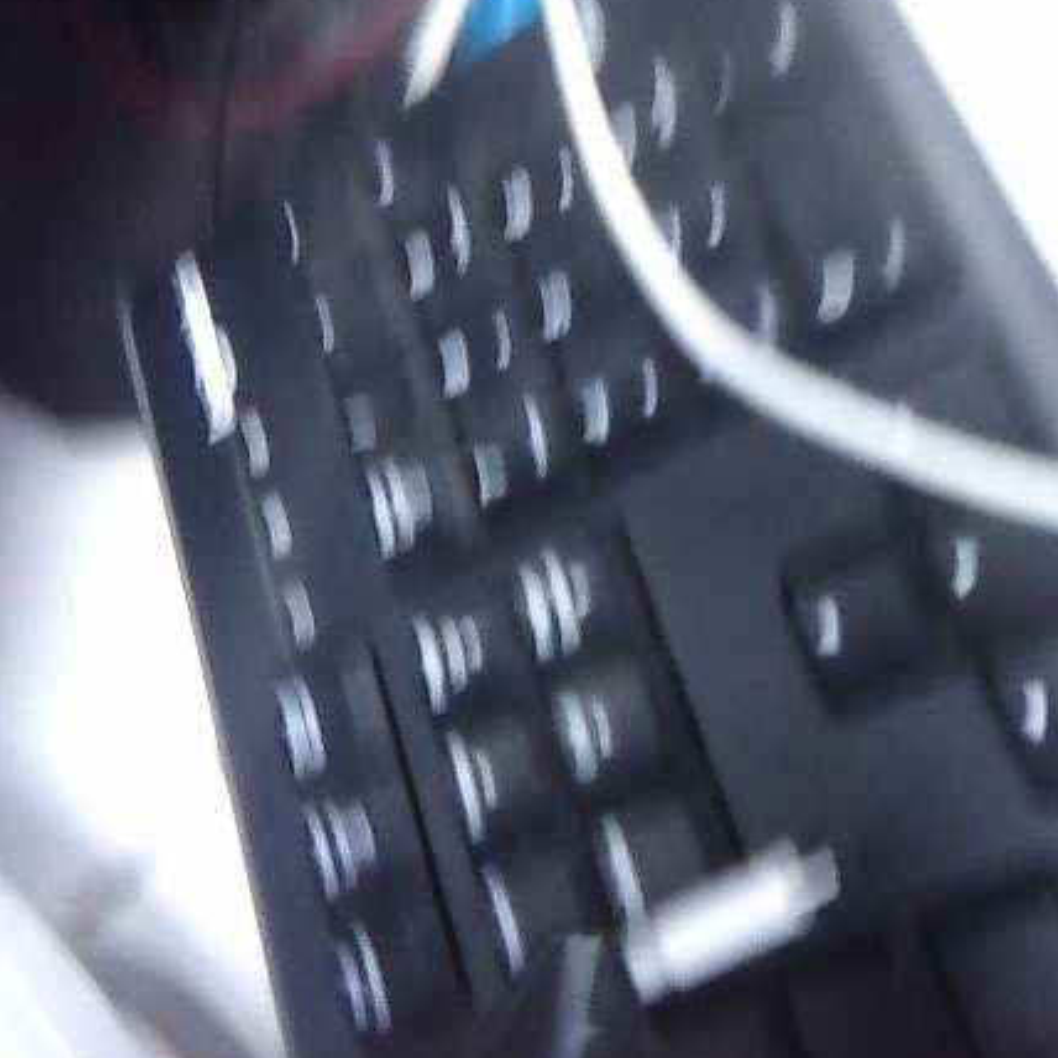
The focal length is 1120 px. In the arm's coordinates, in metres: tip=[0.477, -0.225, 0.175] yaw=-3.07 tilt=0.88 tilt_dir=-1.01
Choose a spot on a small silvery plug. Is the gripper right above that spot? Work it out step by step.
Small silvery plug: at (730, 915)
Where the gripper would land: (820, 900)
Gap right in the picture: about -0.011 m
Gap up in the picture: about -0.002 m
Picture right, in the arm's axes = (cos(yaw), sin(yaw)) = (cos(-3.07), sin(-3.07)) = (-0.997, -0.072)
Picture up, in the arm's axes = (-sin(yaw), cos(yaw)) = (0.072, -0.997)
Move = gap right * picture right + gap up * picture up = -0.011 * (-0.997, -0.072) + (-0.002) * (0.072, -0.997) = (0.011, 0.003) m
Target = tip + move = (0.477, -0.225) + (0.011, 0.003) = (0.488, -0.222) m
Distance to move = sqrt(0.011^2 + 0.003^2) = 0.011 m
Lined up (within 0.02 m)? 0.011 < 0.02, so yes
